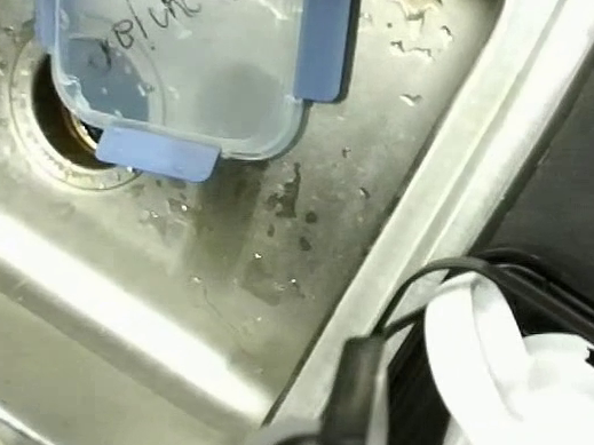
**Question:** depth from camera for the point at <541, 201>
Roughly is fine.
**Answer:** Roughly 37 centimeters

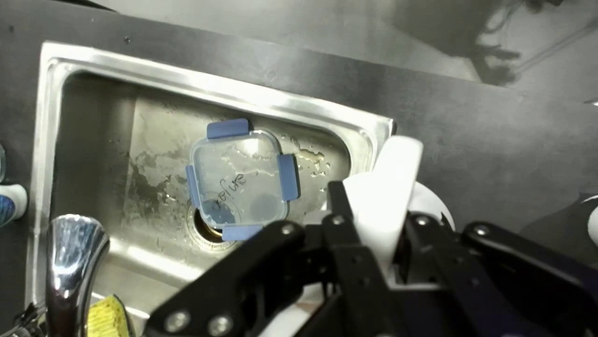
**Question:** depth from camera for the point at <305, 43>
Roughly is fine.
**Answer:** Roughly 129 centimeters

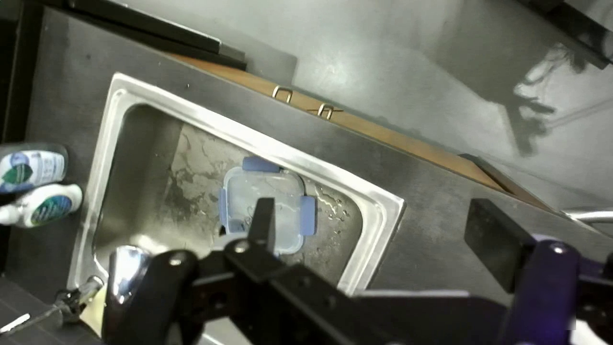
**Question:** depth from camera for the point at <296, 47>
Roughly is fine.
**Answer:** Roughly 139 centimeters

